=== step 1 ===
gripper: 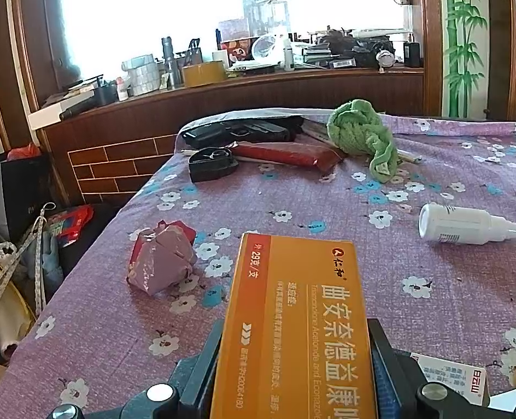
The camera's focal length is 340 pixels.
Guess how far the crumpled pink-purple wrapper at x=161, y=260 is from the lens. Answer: Seen from the camera, the crumpled pink-purple wrapper at x=161, y=260 lies at a depth of 24.6 centimetres.
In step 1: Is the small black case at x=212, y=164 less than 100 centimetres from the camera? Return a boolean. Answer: true
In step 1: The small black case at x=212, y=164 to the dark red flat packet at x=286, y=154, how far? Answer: Measured point to point, the small black case at x=212, y=164 and the dark red flat packet at x=286, y=154 are 9.8 centimetres apart.
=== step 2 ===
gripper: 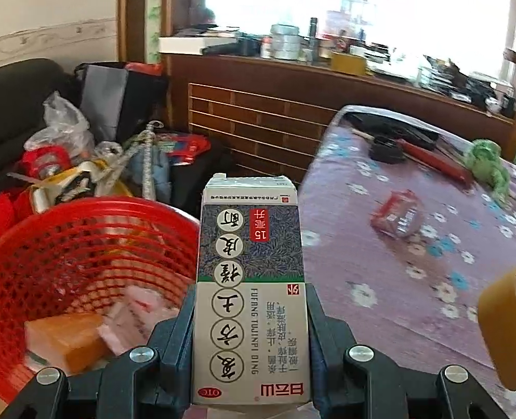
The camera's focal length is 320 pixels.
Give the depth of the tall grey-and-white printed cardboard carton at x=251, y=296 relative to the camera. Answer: The tall grey-and-white printed cardboard carton at x=251, y=296 appears at a camera distance of 9.6 centimetres.
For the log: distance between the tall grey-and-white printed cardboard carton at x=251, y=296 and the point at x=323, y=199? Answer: The vector from the tall grey-and-white printed cardboard carton at x=251, y=296 to the point at x=323, y=199 has a length of 29.2 centimetres.
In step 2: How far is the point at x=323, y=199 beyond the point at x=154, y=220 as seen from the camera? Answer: The point at x=323, y=199 is farther from the camera than the point at x=154, y=220 by 10.1 centimetres.
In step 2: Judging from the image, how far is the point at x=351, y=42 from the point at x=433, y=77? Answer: In the real scene, the point at x=351, y=42 and the point at x=433, y=77 are separated by 27.6 centimetres, point to point.
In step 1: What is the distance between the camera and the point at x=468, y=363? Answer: The z-distance from the camera to the point at x=468, y=363 is 15.1 centimetres.
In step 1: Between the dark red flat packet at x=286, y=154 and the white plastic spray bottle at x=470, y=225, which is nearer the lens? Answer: Of the white plastic spray bottle at x=470, y=225 and the dark red flat packet at x=286, y=154, the one in front from the camera's view is the white plastic spray bottle.
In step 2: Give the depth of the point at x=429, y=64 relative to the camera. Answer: The point at x=429, y=64 appears at a camera distance of 79.9 centimetres.
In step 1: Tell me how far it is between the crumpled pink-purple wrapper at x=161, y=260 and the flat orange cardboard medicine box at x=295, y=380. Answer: Taking depth into account, the crumpled pink-purple wrapper at x=161, y=260 and the flat orange cardboard medicine box at x=295, y=380 are 18.3 centimetres apart.
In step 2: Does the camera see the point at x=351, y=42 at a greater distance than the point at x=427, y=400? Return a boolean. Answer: true
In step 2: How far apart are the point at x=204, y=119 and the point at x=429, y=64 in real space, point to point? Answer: The distance from the point at x=204, y=119 to the point at x=429, y=64 is 79.3 centimetres.
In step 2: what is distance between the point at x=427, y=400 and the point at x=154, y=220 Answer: The vector from the point at x=427, y=400 to the point at x=154, y=220 has a length of 25.3 centimetres.
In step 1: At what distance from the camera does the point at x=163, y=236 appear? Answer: The depth at the point at x=163, y=236 is 24.8 centimetres.
